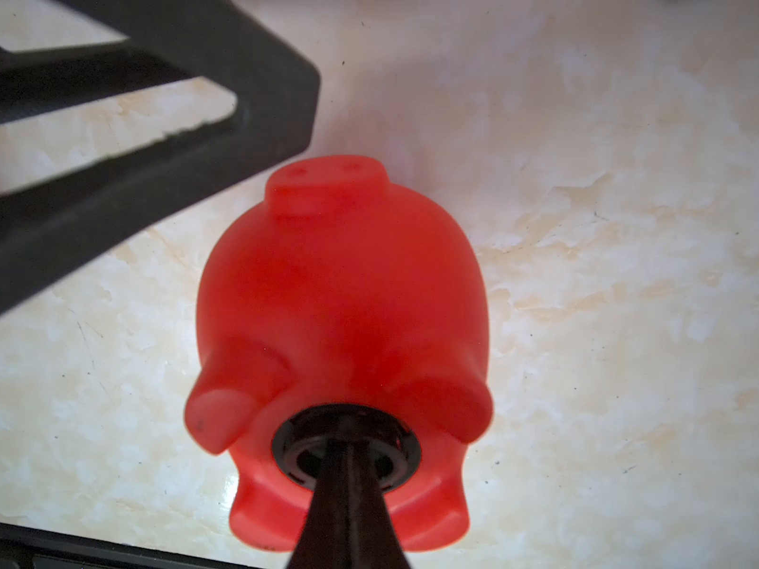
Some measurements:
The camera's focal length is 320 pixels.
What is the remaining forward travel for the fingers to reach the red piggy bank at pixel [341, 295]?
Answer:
0.7 centimeters
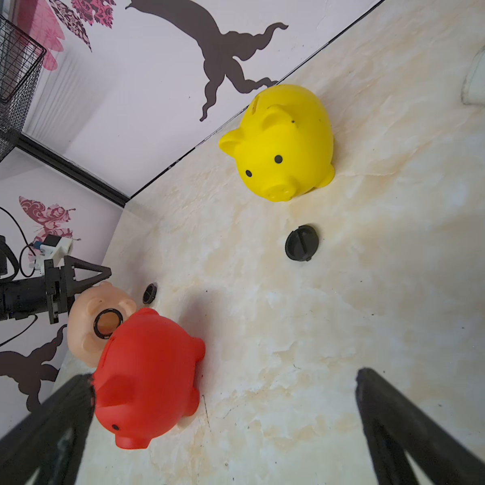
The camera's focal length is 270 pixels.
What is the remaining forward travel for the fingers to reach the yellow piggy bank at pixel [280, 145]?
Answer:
19.5 centimeters
